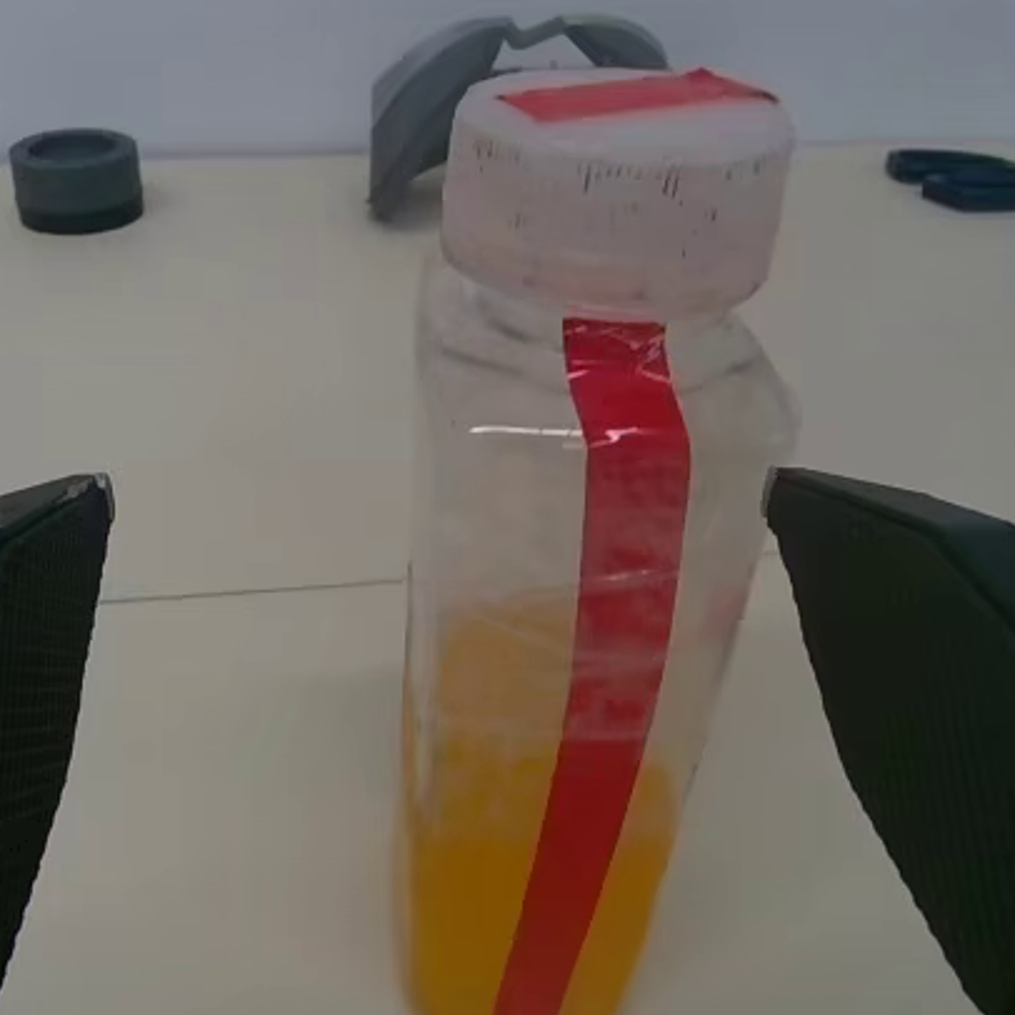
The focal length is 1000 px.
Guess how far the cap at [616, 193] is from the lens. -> 9.7cm
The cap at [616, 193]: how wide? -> 3.4cm
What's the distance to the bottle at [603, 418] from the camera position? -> 10.6cm
